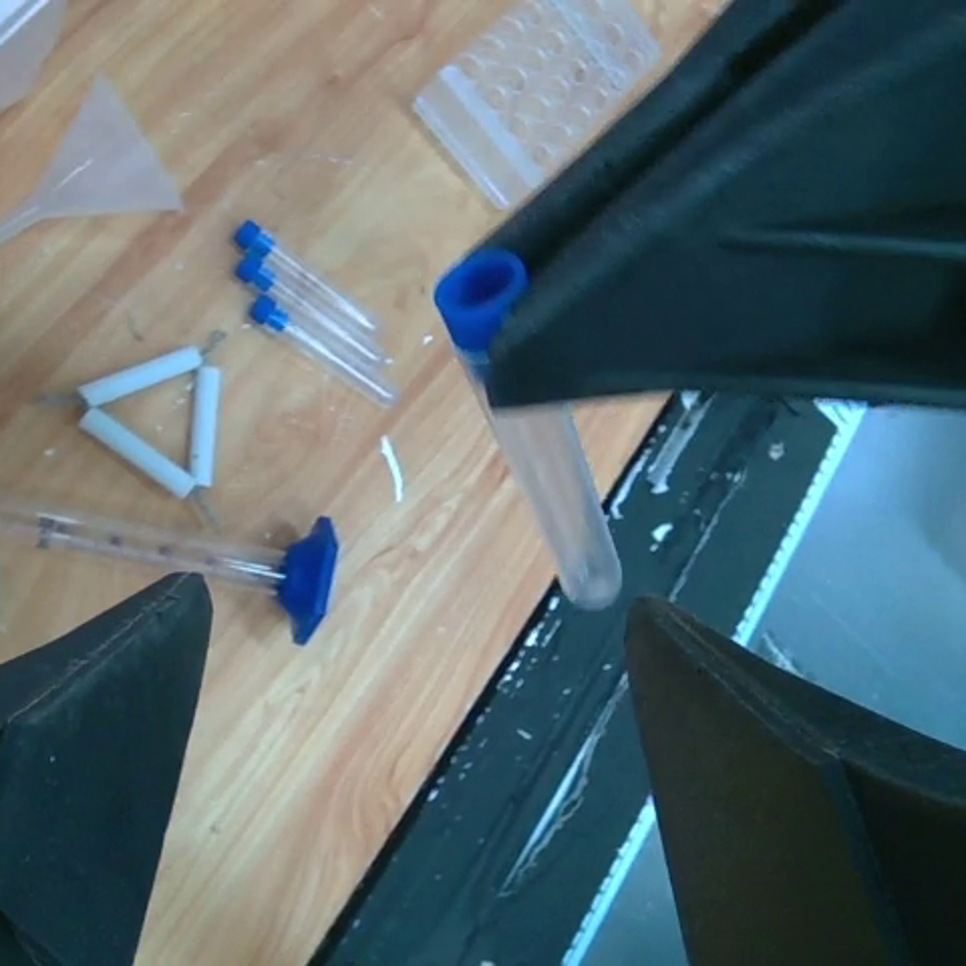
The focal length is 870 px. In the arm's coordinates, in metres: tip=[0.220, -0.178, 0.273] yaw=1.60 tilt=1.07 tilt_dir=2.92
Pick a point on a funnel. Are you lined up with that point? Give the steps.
Funnel: pixel (107, 180)
Where the gripper would land, going straight down: (174, 607)
Gap right in the image ≈ -0.043 m
Gap up in the image ≈ 0.181 m
Image right, in the arm's axes = (cos(yaw), sin(yaw)) = (cos(1.60), sin(1.60)) = (-0.029, 1.000)
Image up, in the arm's axes = (-sin(yaw), cos(yaw)) = (-1.000, -0.029)
Move = gap right × image right + gap up × image up = -0.043 × (-0.029, 1.000) + 0.181 × (-1.000, -0.029) = (-0.180, -0.048) m
New position = tip + move = (0.220, -0.178) + (-0.180, -0.048) = (0.040, -0.226) m
Length of the move = √((-0.180)² + (-0.048)²) = 0.186 m
Lined up (within 0.02 m)? 0.186 ≥ 0.02, so no
